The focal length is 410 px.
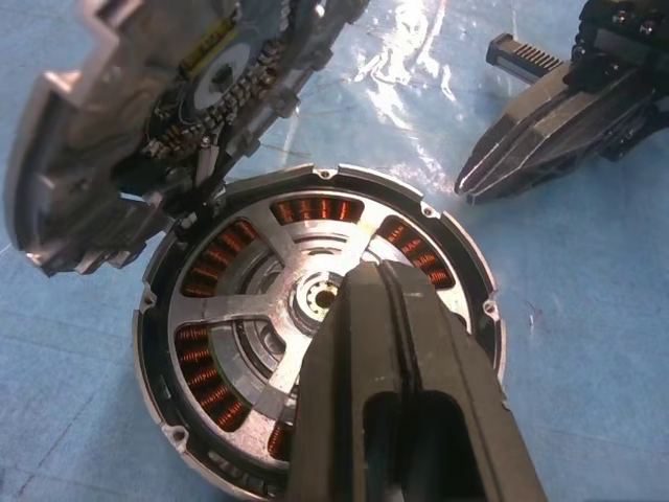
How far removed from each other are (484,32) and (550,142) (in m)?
0.15

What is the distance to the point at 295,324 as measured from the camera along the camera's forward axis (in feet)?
0.37

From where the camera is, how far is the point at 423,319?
7.0 cm

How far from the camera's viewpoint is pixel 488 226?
173mm

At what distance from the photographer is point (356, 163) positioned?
0.593 ft

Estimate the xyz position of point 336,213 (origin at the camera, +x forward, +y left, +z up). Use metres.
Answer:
(0.127, 0.000, 0.012)

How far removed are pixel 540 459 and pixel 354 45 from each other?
0.691 feet

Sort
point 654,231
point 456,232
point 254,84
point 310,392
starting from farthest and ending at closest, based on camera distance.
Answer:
point 654,231, point 456,232, point 254,84, point 310,392

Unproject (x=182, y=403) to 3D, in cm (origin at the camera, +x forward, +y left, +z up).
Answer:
(9.9, 3.7, -3.7)

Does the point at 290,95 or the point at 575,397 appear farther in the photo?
the point at 575,397

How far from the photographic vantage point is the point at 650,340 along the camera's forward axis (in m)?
0.15

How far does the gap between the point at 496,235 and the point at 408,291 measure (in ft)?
0.36

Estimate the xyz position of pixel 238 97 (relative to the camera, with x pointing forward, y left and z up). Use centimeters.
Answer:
(9.7, 2.3, 3.6)

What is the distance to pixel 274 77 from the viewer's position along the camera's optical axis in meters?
0.10

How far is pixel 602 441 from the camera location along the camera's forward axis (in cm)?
13.5

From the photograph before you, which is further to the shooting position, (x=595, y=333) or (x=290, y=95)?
(x=595, y=333)

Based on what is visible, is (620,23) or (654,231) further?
(654,231)

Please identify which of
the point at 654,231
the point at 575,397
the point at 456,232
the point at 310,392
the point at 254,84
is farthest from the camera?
the point at 654,231

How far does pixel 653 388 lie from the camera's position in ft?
0.48

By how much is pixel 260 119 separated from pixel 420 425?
88mm

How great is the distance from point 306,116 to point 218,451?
0.15m

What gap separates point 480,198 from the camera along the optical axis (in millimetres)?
144

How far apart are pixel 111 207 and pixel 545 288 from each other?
0.501 feet
